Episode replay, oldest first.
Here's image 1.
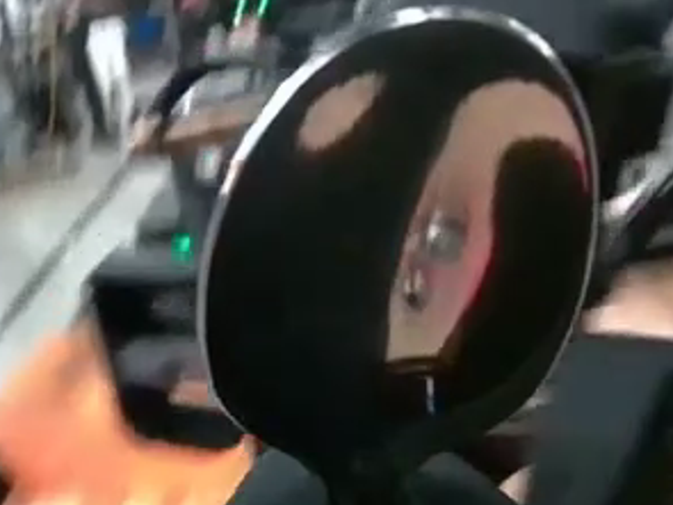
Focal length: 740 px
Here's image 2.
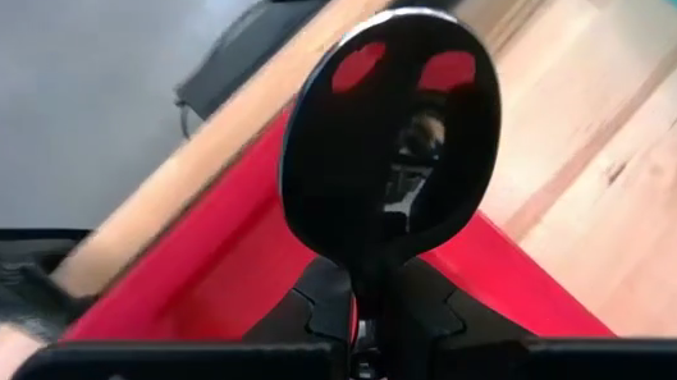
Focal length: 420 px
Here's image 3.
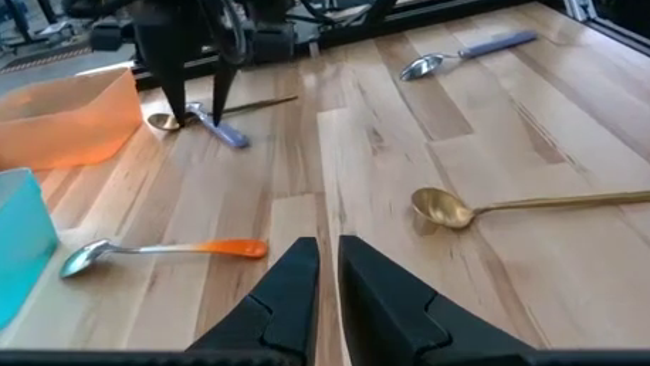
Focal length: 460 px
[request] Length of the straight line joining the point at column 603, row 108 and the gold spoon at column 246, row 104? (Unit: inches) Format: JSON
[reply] {"value_in": 14.0}
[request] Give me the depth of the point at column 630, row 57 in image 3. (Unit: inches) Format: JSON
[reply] {"value_in": 17.9}
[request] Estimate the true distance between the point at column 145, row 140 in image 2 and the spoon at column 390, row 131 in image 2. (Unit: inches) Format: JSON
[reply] {"value_in": 33.4}
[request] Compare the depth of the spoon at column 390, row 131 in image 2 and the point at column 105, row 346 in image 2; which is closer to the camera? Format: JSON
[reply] {"value": "point at column 105, row 346 in image 2"}
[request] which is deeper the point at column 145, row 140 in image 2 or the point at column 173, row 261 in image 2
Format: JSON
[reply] {"value": "point at column 145, row 140 in image 2"}
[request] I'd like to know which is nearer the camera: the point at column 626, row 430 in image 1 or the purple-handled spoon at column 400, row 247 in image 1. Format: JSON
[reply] {"value": "purple-handled spoon at column 400, row 247 in image 1"}
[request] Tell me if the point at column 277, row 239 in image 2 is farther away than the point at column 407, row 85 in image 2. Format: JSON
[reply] {"value": true}
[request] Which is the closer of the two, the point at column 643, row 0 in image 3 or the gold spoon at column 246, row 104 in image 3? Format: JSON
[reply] {"value": "gold spoon at column 246, row 104 in image 3"}
